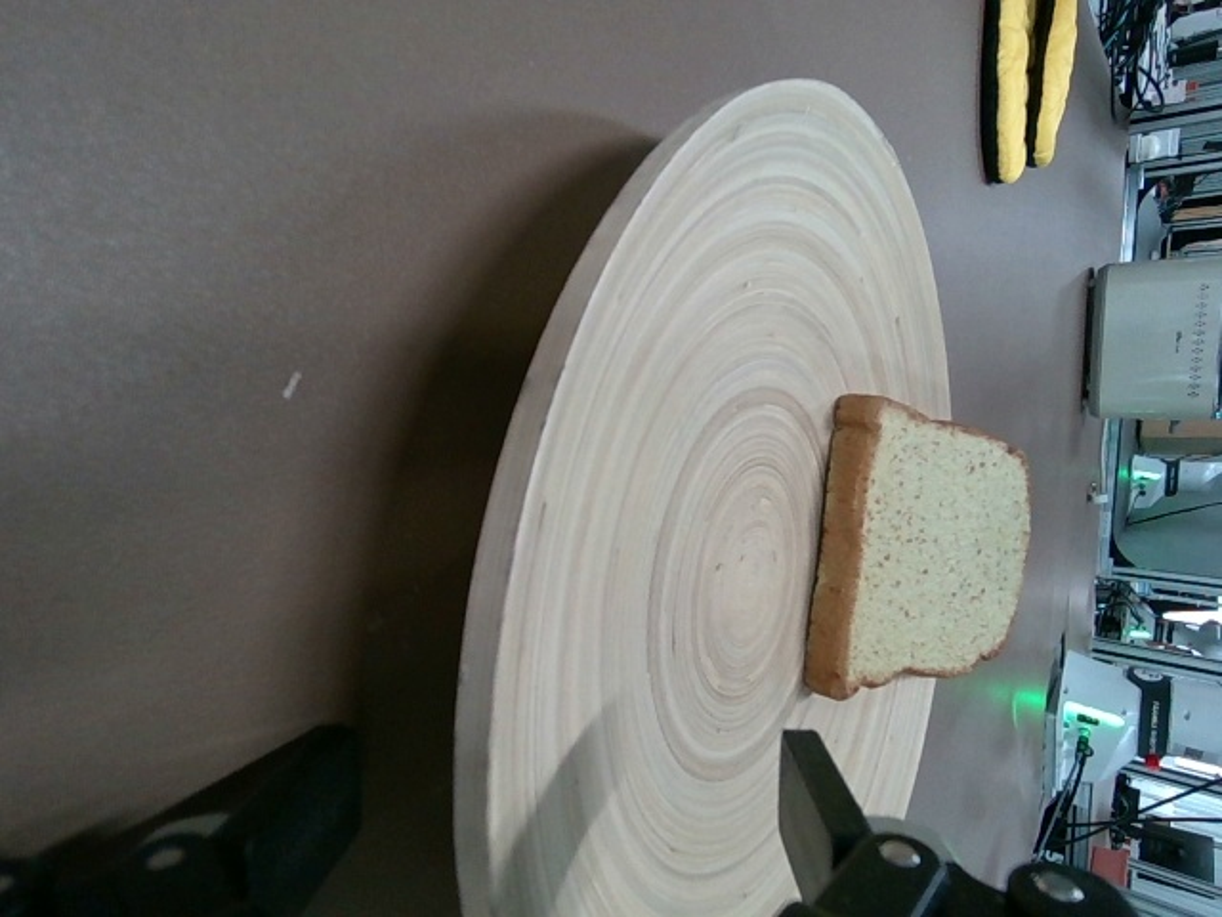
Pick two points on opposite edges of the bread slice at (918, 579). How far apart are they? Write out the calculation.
Physical size ≈ 10.3 cm
Edges: (907, 670), (938, 420)
Size in the image = sqrt((938 - 907)^2 + (670 - 420)^2) = 252 px
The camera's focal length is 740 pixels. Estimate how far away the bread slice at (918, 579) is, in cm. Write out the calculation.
Distance = focal length * physical size / size in the image = 740 * 10.3 / 252 = 30.2 cm
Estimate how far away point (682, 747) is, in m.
0.219
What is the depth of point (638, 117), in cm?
20.8
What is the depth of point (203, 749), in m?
0.122
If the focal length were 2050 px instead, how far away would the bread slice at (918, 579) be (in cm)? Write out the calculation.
Distance = focal length * physical size / size in the image = 2050 * 10.3 / 252 = 83.8 cm
